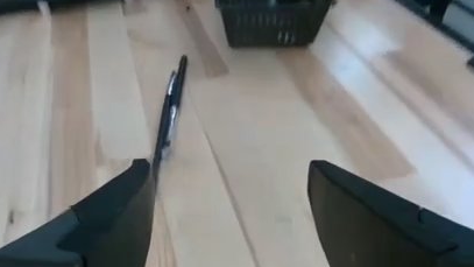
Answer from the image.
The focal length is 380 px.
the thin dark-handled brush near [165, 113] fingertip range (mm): 217
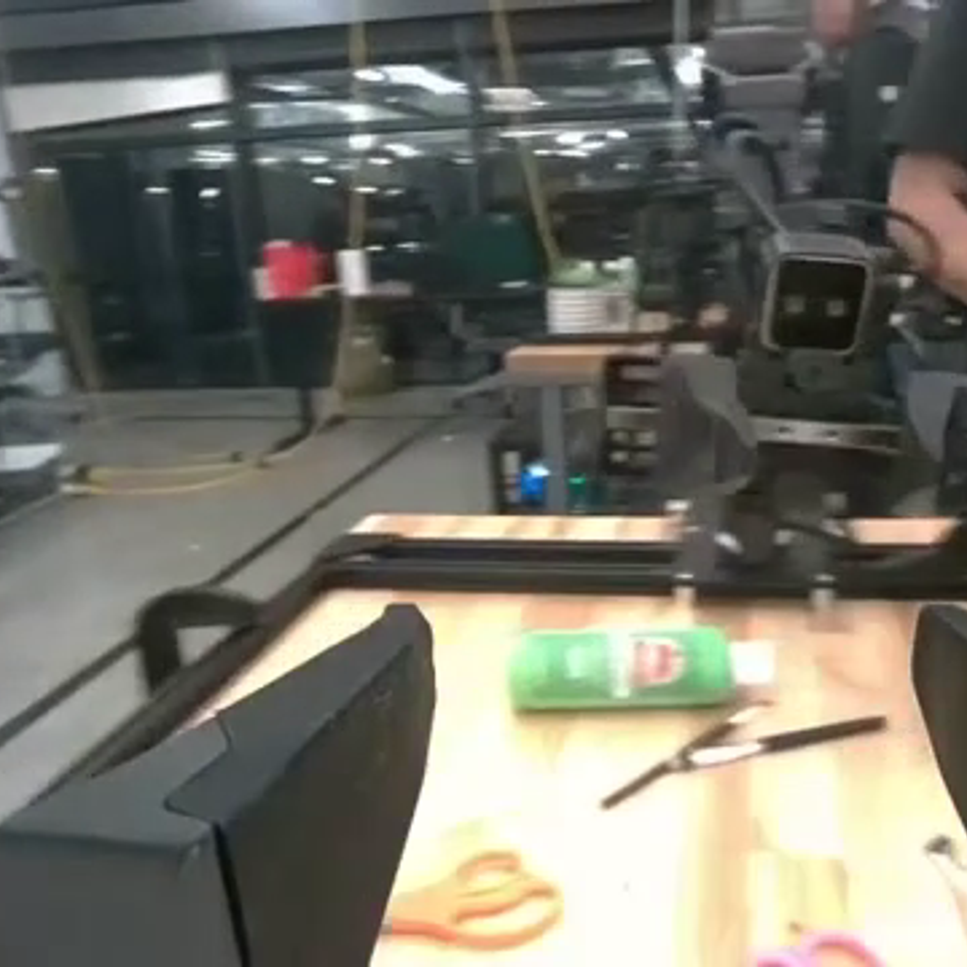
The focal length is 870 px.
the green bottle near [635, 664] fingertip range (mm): 427
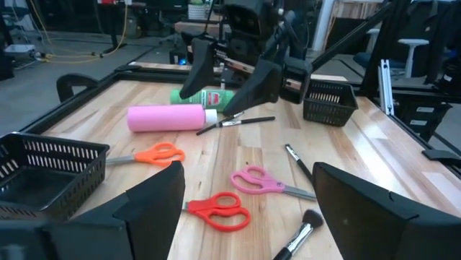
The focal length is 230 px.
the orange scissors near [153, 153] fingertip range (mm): 304
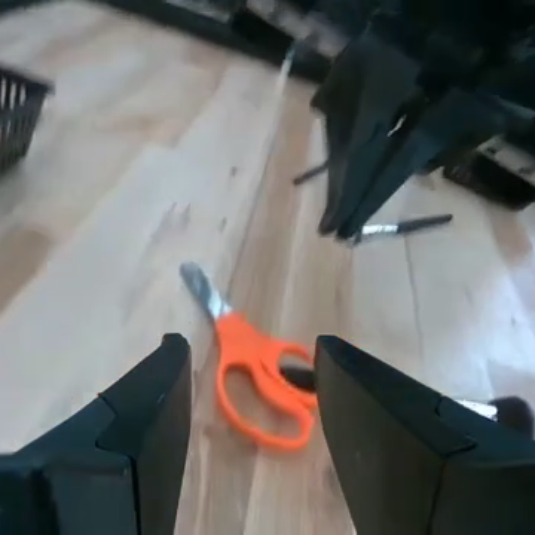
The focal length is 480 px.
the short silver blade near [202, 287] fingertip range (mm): 170
